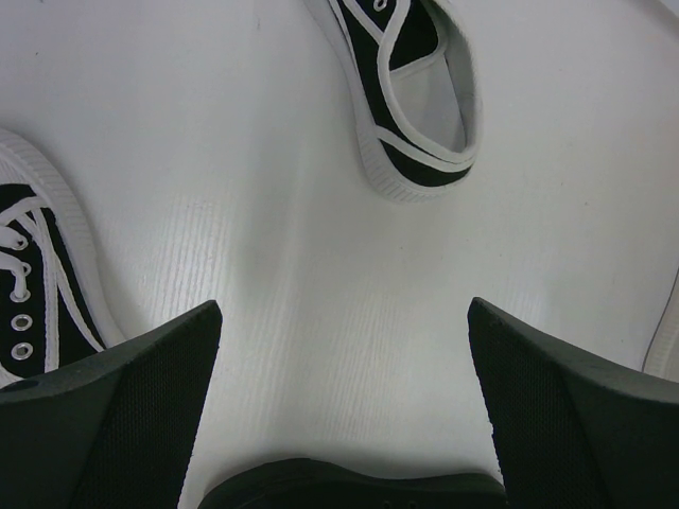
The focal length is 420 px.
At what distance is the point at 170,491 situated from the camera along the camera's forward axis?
0.350 feet

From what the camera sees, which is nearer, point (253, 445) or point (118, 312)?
point (118, 312)

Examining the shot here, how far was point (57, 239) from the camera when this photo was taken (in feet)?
0.783

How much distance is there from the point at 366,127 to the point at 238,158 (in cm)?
9.4

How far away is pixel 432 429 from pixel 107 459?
302 millimetres

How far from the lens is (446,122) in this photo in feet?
1.054

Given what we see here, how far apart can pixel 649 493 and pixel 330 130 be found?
282mm

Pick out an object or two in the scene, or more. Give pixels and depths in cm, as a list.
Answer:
- table (264, 212): 30.1 cm

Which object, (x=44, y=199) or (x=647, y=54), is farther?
(x=647, y=54)

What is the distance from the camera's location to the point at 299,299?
310mm

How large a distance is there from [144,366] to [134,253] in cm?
21.7

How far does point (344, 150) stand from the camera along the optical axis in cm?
31.0

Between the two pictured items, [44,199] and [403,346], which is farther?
[403,346]

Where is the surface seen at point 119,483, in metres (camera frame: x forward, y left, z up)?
(0.084, 0.046, -0.046)

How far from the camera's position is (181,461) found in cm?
11.4

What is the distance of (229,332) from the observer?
0.301 meters

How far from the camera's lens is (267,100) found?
297mm

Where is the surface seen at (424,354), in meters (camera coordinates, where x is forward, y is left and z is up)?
(0.333, -0.064, -0.079)
